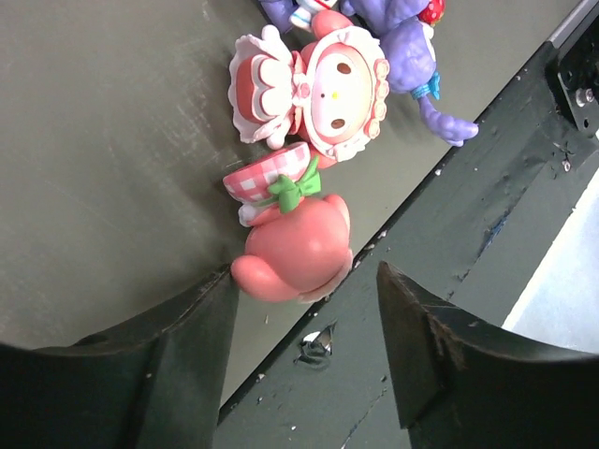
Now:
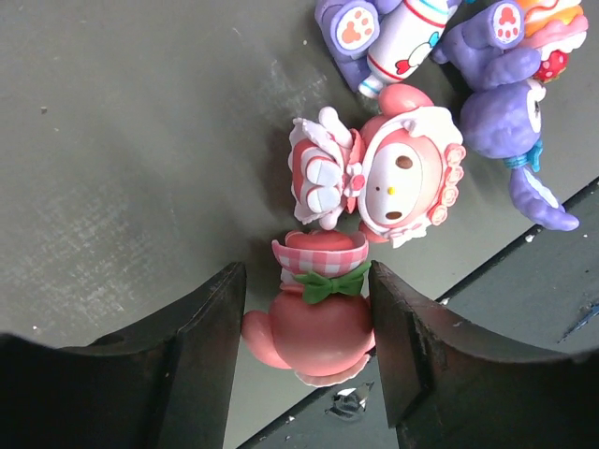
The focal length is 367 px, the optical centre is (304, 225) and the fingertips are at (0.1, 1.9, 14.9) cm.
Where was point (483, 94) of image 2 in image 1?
[388, 33]
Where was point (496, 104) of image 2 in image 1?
[401, 36]
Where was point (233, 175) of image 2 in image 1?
[174, 110]
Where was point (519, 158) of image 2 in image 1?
[424, 86]
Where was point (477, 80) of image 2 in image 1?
[382, 23]
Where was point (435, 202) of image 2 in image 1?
[369, 117]
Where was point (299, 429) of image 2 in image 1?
[271, 387]
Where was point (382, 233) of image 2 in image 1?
[326, 150]
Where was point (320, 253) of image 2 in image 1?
[279, 156]
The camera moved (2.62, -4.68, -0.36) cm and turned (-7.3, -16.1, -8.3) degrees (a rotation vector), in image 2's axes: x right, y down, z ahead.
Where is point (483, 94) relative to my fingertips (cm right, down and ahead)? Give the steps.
Match in image 1: (388, 33)
Lens distortion: small
Without the rotation = (388, 33) rotated by (7.3, 16.1, 8.3) degrees = (559, -37)
Parallax in y = -37 - 94 = -131 px
Pixels from centre = -37 - 225 = -262 px
Depth = (focal length * move down - pixels from centre * move ahead) / parallax = (367 * (-4.68) - (-262) * (-0.36)) / (-131) = (-1717.56 - 94.32) / (-131) = -1811.88 / (-131) = 13.8 cm
Right of the camera = (x - centre x) * depth / focal length = (483 - 304) * 13.8 / 367 = 6.7 cm
Down from the camera = (y - centre y) * depth / focal length = (94 - 225) * 13.8 / 367 = -4.9 cm
From the fingertips = (right, down, depth) - fingertips = (6.7, -4.9, 13.8) - (0.1, 1.9, 14.9) = (6.6, -6.8, -1.1) cm
Between the fingers? no
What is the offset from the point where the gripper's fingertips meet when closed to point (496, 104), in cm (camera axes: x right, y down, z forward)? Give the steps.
Match in image 1: (401, 36)
Lens distortion: small
Without the rotation = (401, 36) rotated by (7.3, 16.1, 8.3) degrees = (577, -33)
Parallax in y = -33 - 104 = -137 px
Pixels from centre = -33 - 225 = -258 px
Depth = (focal length * move down - pixels from centre * move ahead) / parallax = (367 * (-4.68) - (-258) * (-0.36)) / (-137) = (-1717.56 - 92.88) / (-137) = -1810.44 / (-137) = 13.2 cm
Right of the camera = (x - centre x) * depth / focal length = (496 - 304) * 13.2 / 367 = 6.9 cm
Down from the camera = (y - centre y) * depth / focal length = (104 - 225) * 13.2 / 367 = -4.4 cm
From the fingertips = (right, down, depth) - fingertips = (6.9, -4.4, 13.2) - (0.1, 1.9, 14.9) = (6.8, -6.3, -1.7) cm
Between the fingers? no
